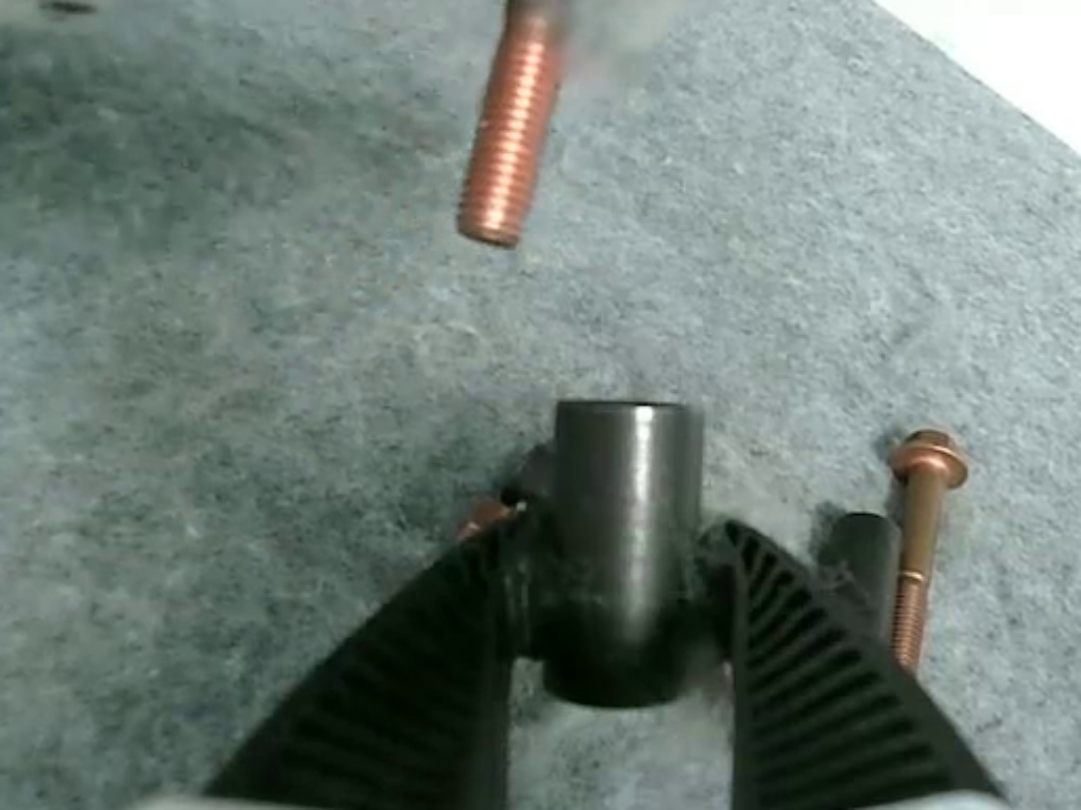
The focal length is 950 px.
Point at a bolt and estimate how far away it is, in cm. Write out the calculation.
Location: (528, 62)
Edge pixels: (486, 243), (543, 4)
Span in the image = √((543 - 486)² + (243 - 4)²) = 246 px
Physical span ≈ 3.1 cm
Distance from the camera = focal length · physical span / span in the image = 950 · 3.1 / 246 = 12.0 cm
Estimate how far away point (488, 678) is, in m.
0.095
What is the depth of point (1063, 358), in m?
0.325
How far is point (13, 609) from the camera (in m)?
0.163
